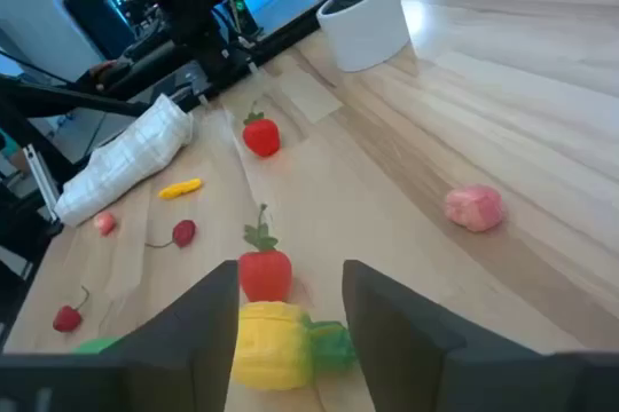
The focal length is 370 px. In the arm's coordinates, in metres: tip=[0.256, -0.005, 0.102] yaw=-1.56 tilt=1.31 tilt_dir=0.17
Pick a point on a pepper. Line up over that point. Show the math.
Pepper: at (269, 343)
Spot straight below the gripper: below the image
Error right in the image ≈ -0.053 m
Error up in the image ≈ 0.036 m
Image right, in the arm's axes = (cos(yaw), sin(yaw)) = (cos(-1.56), sin(-1.56)) = (0.011, -1.000)
Image up, in the arm's axes = (-sin(yaw), cos(yaw)) = (1.000, 0.011)
Move = error right · image right + error up · image up = -0.053 · (0.011, -1.000) + 0.036 · (1.000, 0.011) = (0.035, 0.053) m
Goal = tip + move = (0.256, -0.005) + (0.035, 0.053) = (0.291, 0.048) m
Length of the move = √(0.035² + 0.053²) = 0.064 m
Lined up before moving (within 0.02 m)? 0.064 ≥ 0.02, so no
